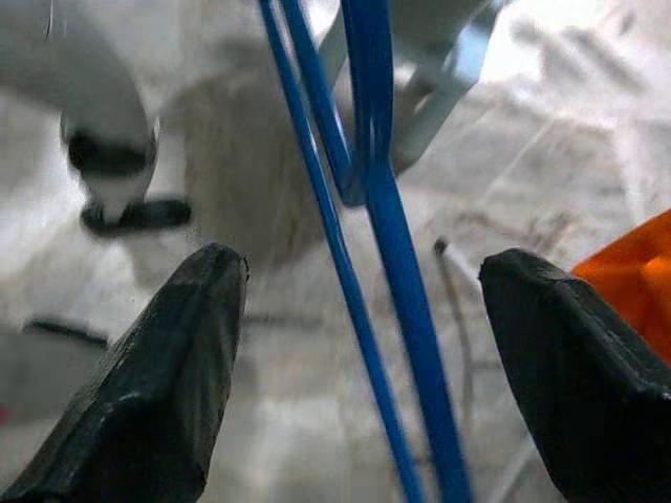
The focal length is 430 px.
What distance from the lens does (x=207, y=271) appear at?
0.266 ft

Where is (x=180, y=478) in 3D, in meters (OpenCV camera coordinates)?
(-0.022, 0.034, 0.063)

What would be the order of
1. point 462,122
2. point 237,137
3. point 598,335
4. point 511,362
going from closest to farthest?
point 598,335 → point 511,362 → point 237,137 → point 462,122

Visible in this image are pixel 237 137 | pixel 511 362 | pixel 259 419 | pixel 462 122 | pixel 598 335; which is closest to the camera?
pixel 598 335

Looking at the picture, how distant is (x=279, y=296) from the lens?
0.83 m

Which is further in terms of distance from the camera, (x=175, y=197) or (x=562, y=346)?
(x=175, y=197)

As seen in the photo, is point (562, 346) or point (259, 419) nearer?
point (562, 346)

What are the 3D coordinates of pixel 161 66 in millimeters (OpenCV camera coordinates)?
(-360, -380, 901)

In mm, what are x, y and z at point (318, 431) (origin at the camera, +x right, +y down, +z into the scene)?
(-27, 341, 787)

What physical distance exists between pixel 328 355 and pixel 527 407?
2.517ft

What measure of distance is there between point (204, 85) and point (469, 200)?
0.65 m

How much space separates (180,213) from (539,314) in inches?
31.61

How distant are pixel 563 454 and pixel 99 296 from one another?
0.80m

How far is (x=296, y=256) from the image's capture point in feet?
2.83

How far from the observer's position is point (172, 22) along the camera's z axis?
934 mm

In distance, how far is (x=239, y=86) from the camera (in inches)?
36.86

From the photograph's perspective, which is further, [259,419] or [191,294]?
[259,419]

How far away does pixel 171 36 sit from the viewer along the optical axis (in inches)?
36.42

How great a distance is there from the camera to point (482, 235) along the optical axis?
1008 mm

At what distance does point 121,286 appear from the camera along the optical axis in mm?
751

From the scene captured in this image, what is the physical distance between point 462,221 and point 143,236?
69.0 cm

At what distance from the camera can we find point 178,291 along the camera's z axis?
74 mm

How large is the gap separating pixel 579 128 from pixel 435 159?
1.646ft
